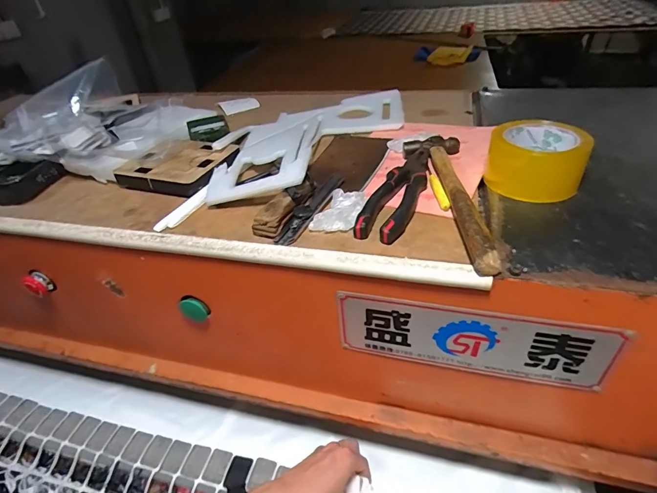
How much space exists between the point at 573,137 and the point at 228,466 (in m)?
0.67

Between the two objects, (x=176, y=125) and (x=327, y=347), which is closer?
(x=327, y=347)

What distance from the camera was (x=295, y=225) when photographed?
0.43 metres

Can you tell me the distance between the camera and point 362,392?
54.2 cm

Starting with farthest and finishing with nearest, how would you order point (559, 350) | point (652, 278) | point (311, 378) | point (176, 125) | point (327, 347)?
point (176, 125) > point (311, 378) > point (327, 347) > point (559, 350) > point (652, 278)

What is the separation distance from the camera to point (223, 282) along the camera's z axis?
1.537 feet

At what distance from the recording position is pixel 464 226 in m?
0.39

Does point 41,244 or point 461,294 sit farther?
point 41,244

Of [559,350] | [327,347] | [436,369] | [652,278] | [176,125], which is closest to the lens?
[652,278]

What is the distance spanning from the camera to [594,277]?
34.0 cm

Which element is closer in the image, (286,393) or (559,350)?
(559,350)

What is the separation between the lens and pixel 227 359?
1.893ft

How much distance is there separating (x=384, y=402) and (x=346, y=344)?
0.12m

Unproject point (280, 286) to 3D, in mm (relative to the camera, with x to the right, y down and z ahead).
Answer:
(-55, 46, 442)

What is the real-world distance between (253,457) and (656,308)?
1.833 ft

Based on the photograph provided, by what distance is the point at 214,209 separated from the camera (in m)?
0.50

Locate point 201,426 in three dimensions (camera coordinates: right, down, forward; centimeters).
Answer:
(-21.5, 30.4, 65.1)

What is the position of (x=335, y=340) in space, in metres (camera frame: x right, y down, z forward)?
(0.009, 0.120, 0.493)

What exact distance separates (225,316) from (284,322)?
0.271ft

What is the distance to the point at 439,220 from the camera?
0.43 m

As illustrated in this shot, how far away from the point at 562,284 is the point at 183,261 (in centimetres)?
39.5

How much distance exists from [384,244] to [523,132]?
246mm

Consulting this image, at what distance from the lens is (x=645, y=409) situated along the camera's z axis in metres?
0.41
